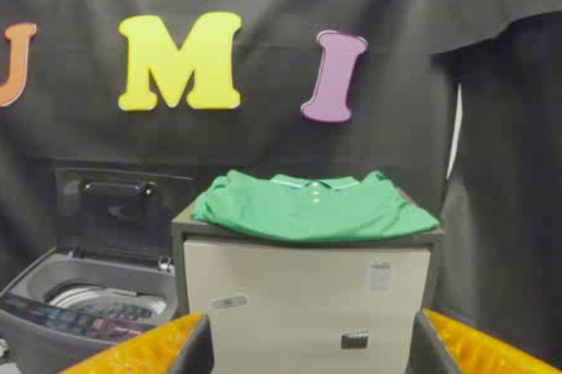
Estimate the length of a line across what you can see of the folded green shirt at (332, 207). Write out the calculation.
True size: about 33.3 cm
Opposite edges: (190, 207), (421, 207)
Size in the image = 421 - 190 = 231 px
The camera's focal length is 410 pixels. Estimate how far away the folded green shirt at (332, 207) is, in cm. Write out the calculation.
Depth = focal length * true size / size in the image = 410 * 33.3 / 231 = 59.1 cm
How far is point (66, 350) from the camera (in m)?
0.529
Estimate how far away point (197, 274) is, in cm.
54.2
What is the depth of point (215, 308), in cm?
55.8
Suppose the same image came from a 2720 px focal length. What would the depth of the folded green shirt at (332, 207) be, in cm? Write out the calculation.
Depth = focal length * true size / size in the image = 2720 * 33.3 / 231 = 392.1 cm
